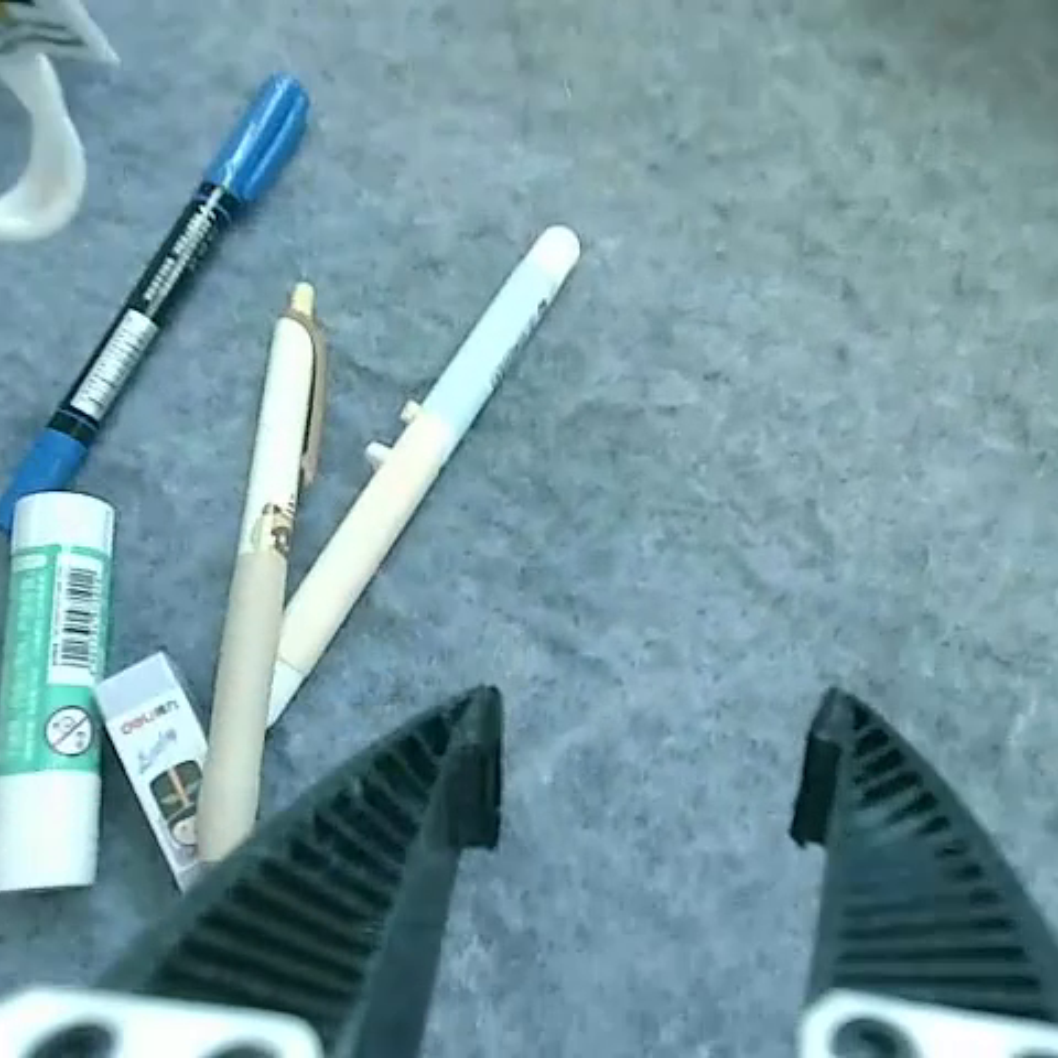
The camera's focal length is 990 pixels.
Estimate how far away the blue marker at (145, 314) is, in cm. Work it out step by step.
Real size ≈ 13.8 cm
Edge pixels: (1, 529), (300, 87)
Size in the image = √((300 − 1)² + (529 − 87)²) = 534 px
Depth = focal length × real size / size in the image = 990 × 13.8 / 534 = 25.6 cm
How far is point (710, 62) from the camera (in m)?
0.284
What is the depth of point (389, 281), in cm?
25.3
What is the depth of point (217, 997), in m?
0.077
